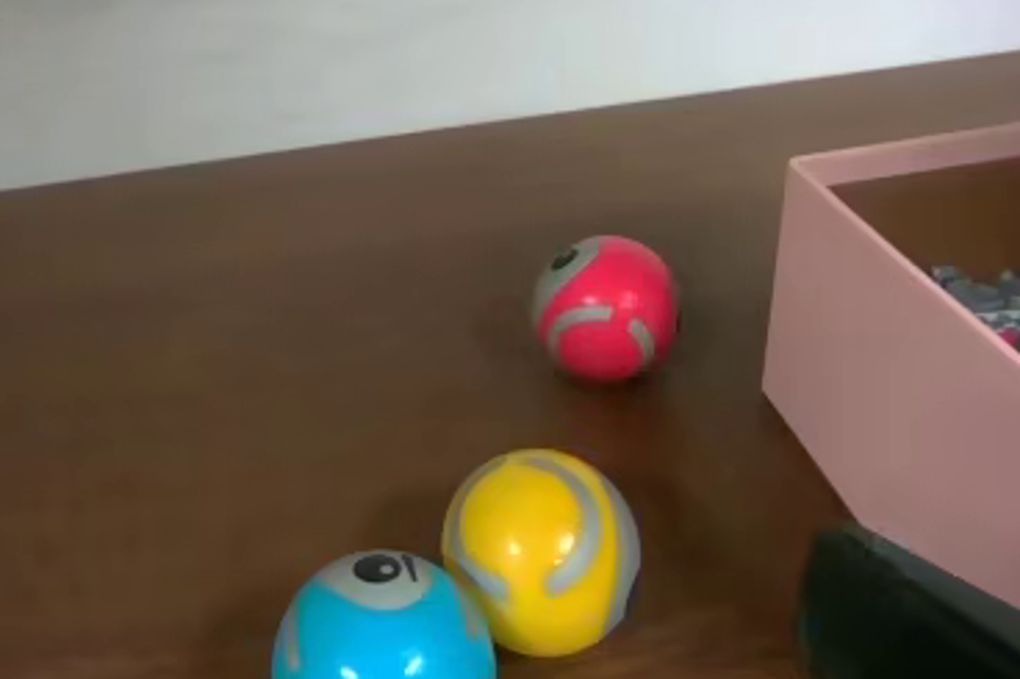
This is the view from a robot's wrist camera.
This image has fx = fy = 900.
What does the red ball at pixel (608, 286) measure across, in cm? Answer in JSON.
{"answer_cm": 5.7}
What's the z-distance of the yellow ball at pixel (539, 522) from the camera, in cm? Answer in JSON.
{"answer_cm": 25.0}
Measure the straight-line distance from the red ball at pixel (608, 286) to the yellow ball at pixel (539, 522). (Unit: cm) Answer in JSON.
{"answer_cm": 12.6}
